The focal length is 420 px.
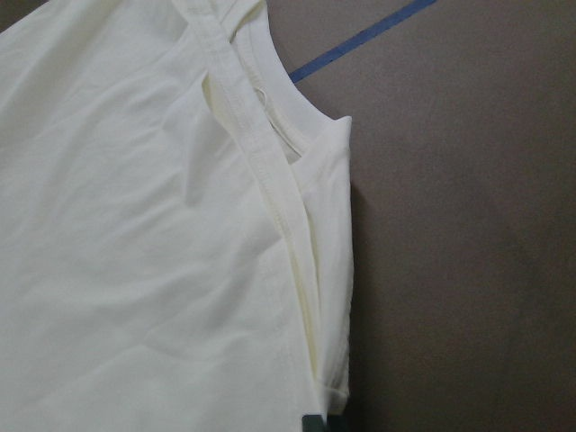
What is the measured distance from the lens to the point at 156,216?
0.29 m

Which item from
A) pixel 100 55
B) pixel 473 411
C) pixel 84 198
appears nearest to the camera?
pixel 473 411

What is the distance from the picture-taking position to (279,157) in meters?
0.27

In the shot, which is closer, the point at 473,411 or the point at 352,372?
the point at 473,411

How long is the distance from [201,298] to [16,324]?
0.15 meters

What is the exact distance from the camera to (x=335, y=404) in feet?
0.61

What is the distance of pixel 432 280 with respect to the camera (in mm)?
225

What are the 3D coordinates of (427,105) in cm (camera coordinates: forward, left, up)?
(26.2, -8.7, 6.9)

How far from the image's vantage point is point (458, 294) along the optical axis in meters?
0.22

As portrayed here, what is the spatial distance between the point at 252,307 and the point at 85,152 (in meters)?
0.20

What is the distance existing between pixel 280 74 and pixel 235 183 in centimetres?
9.2

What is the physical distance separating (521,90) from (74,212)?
319 mm

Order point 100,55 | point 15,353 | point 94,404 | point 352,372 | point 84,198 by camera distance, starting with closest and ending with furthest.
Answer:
point 352,372 < point 94,404 < point 15,353 < point 84,198 < point 100,55

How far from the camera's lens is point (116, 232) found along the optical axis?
296mm

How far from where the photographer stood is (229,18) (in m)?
0.34

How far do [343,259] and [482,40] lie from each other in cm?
17.3

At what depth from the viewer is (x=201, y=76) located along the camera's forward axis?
331 mm

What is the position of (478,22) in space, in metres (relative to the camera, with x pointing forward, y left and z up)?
(0.271, -0.124, 0.126)

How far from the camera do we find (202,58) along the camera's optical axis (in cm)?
33.7

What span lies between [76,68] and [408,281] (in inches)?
13.68

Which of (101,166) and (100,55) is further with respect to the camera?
(100,55)

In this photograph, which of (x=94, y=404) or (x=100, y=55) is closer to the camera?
(x=94, y=404)

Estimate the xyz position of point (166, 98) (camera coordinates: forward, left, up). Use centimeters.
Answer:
(33.3, 9.8, 9.3)
